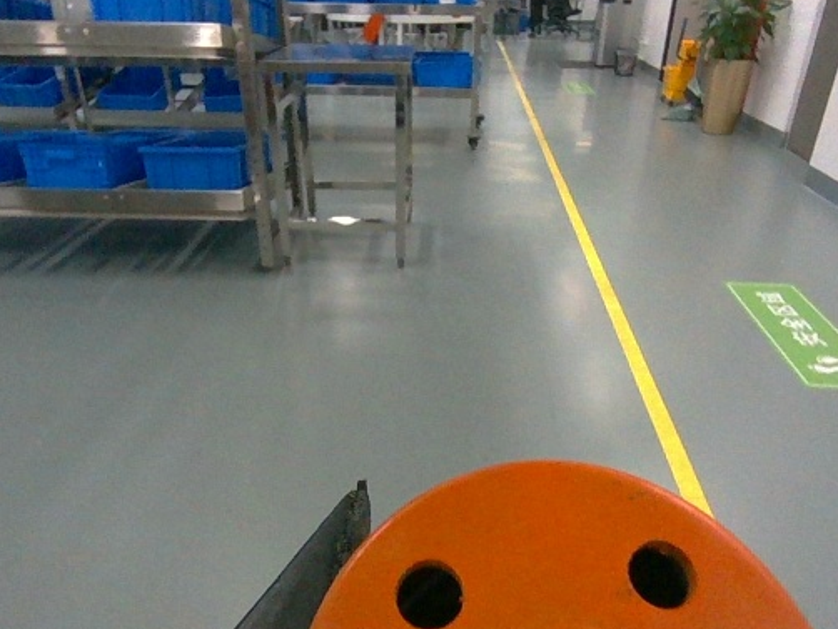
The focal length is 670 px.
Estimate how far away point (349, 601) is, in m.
0.073
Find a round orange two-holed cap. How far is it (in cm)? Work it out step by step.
Location: (545, 604)
Opposite edges: (323, 604), (793, 604)
Apparent size = 793 - 323 = 470 px
Actual size ≈ 5.1 cm
Distance = focal length × actual size / apparent size = 670 × 5.1 / 470 = 7.3 cm
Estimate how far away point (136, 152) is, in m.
2.667
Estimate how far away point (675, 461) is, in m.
1.715
